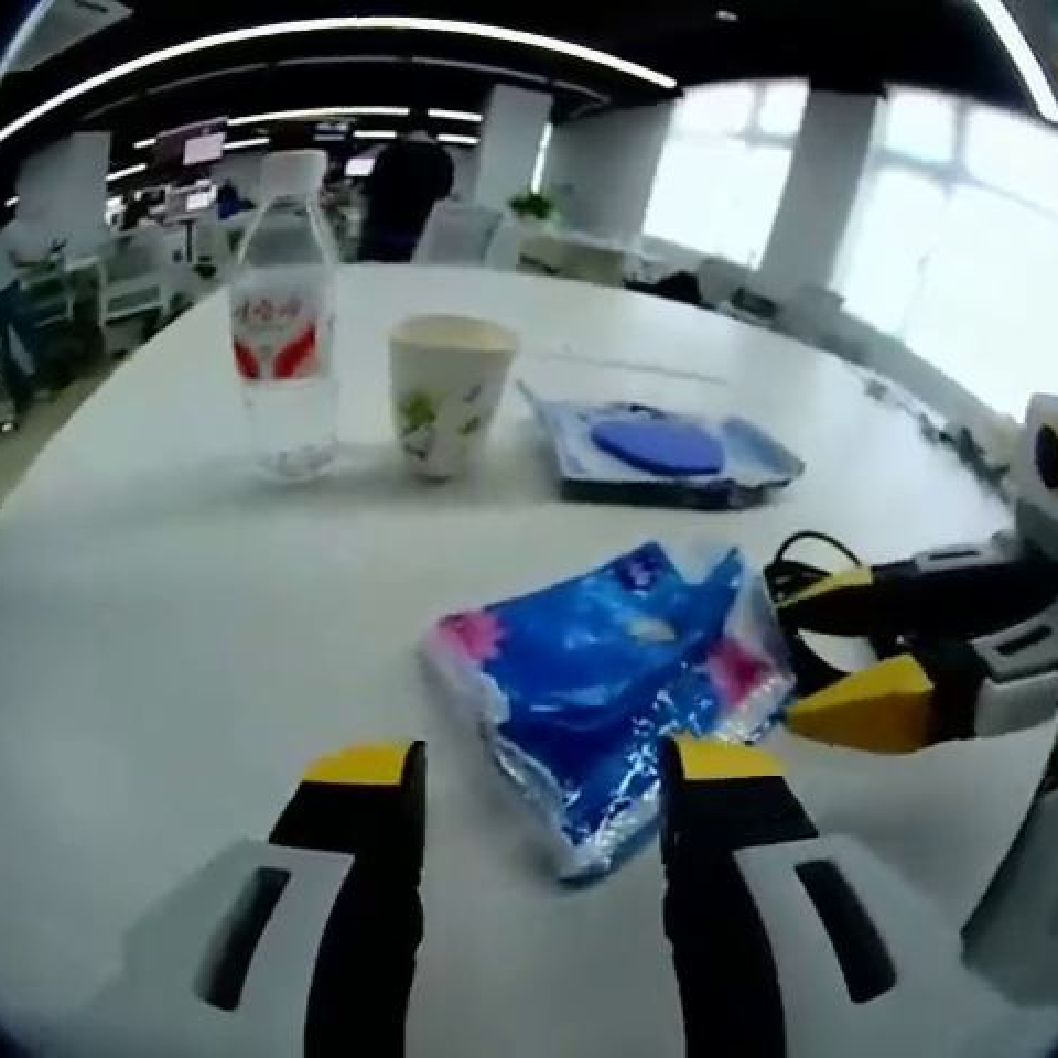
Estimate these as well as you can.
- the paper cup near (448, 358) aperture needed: 5.6 cm
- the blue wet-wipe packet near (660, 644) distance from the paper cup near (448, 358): 16.0 cm
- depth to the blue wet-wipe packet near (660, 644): 17.5 cm
